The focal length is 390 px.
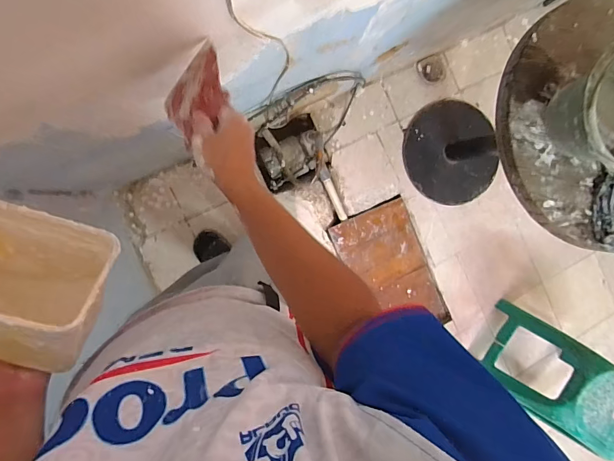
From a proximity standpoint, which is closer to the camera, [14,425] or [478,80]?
[14,425]

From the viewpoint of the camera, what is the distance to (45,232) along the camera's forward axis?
403 millimetres

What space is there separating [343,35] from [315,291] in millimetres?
562

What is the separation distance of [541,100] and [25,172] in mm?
1063

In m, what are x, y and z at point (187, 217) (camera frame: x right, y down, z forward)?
(-0.422, -0.052, 1.380)

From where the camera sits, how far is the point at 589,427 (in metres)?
1.17

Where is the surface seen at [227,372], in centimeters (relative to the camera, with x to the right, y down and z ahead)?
(-6.9, 12.3, 35.2)

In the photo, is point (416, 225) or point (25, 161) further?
point (416, 225)

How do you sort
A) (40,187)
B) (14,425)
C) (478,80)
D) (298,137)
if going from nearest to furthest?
(14,425)
(40,187)
(298,137)
(478,80)

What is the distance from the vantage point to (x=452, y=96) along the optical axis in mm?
1535

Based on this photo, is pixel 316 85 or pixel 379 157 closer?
pixel 316 85

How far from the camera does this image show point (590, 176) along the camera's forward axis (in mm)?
827

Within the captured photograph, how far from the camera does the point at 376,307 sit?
1.476 feet

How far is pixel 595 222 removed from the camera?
82.9 cm

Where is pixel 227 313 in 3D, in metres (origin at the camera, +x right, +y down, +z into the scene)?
(-0.092, 0.095, 0.462)

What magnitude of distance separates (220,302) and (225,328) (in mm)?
70

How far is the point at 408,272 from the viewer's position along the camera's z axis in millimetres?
1570

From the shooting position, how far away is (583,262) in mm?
1690

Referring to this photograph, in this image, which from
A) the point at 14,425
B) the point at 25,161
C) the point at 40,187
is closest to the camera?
the point at 14,425

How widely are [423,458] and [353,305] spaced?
27.9 centimetres

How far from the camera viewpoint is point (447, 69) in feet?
5.04

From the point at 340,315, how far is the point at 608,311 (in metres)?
1.87

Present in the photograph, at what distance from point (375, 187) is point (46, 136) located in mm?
1122
